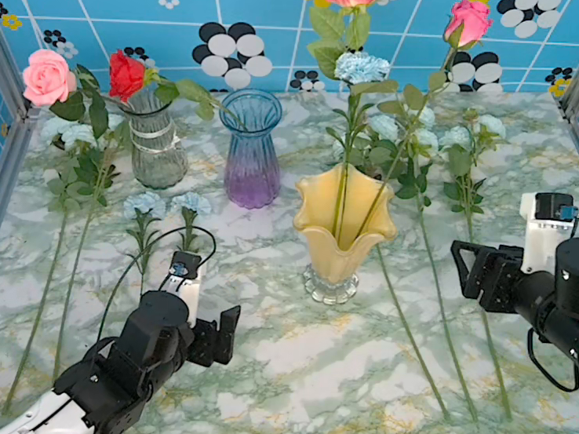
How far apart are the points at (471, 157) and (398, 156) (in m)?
0.138
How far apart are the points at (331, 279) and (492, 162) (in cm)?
45.0
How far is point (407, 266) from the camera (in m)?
0.986
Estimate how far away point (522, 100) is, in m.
1.239
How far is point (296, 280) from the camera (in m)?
0.976
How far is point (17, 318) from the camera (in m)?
0.931
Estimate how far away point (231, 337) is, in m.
0.759
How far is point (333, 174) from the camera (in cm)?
83.3
